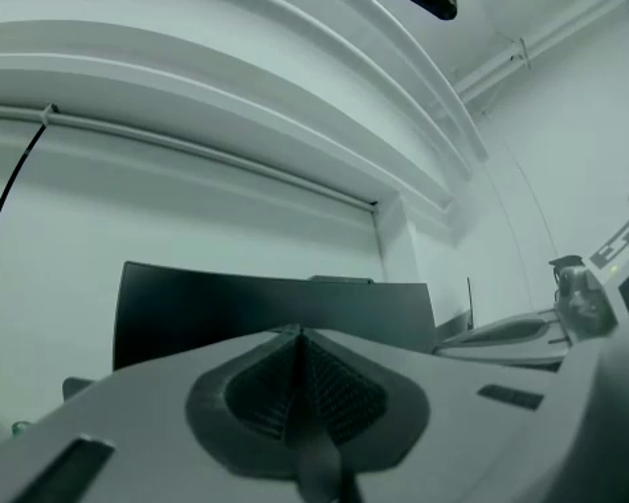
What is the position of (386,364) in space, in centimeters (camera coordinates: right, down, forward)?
(2.7, 4.3, 6.9)

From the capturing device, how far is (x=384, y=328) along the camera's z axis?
28.8 centimetres

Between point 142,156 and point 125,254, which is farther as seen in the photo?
point 142,156

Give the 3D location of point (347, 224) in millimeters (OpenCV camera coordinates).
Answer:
(175, -142, 1039)

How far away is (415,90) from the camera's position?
4.813 ft

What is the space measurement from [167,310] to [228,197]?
61.2 centimetres

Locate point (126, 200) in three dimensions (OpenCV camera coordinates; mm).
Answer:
(-565, -146, 445)

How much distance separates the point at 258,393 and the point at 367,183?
107.7 centimetres

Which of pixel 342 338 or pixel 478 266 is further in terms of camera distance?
pixel 478 266

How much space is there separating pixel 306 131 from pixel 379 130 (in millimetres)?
498

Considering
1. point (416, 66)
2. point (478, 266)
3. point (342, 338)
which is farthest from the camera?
point (478, 266)

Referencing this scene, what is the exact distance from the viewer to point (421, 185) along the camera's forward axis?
4.611 feet

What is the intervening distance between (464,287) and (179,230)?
199.2 centimetres

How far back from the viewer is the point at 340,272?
91.7 cm

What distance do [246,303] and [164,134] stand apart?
2.484 feet

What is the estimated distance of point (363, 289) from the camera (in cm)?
28.5

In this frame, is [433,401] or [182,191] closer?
[433,401]

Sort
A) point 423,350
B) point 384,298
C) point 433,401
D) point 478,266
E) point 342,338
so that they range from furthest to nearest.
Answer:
point 478,266, point 423,350, point 384,298, point 342,338, point 433,401

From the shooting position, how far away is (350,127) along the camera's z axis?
87.1 cm

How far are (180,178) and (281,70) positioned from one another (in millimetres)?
575

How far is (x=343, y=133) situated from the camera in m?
0.899

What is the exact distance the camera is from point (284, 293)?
20.9 cm

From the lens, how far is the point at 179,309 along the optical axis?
0.145m
